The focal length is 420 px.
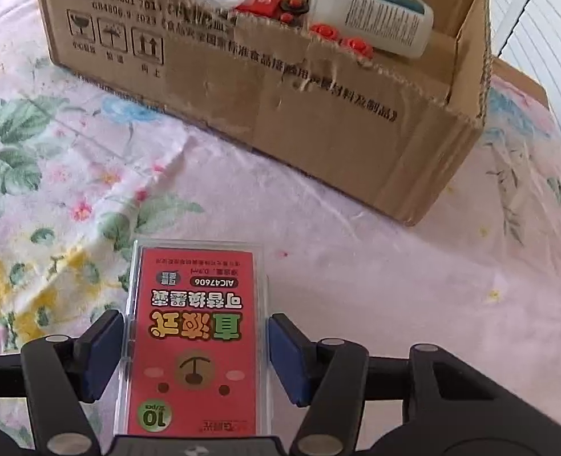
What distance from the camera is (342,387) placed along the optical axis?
7.6cm

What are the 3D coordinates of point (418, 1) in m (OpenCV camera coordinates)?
(0.103, -0.154, 0.257)

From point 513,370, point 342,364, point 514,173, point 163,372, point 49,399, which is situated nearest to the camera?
point 49,399

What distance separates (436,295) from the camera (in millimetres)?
205

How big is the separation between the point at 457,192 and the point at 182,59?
177 millimetres

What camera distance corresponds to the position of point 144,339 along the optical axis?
0.441 ft

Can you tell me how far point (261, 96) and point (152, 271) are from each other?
9.8cm

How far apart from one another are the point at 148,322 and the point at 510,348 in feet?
0.592

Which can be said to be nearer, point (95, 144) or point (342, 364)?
point (342, 364)

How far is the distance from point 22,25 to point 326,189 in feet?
0.871

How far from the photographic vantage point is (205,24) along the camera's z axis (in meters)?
0.176

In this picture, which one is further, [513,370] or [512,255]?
[512,255]

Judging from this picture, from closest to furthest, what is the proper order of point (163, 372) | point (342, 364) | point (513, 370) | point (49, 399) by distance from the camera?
point (49, 399)
point (342, 364)
point (163, 372)
point (513, 370)

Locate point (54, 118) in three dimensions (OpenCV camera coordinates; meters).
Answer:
(-0.128, -0.064, 0.216)

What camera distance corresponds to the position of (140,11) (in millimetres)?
182

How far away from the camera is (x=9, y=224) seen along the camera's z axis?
17.6cm

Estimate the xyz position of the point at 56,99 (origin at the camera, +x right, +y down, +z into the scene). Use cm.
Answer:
(-13.3, -8.0, 22.5)

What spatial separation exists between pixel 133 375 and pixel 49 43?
0.214m

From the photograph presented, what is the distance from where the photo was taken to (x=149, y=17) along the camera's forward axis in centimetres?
18.3

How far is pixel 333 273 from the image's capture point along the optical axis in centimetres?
20.0

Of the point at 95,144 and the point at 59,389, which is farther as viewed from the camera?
the point at 95,144

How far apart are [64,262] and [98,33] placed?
0.422 ft

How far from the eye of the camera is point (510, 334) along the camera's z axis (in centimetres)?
20.0
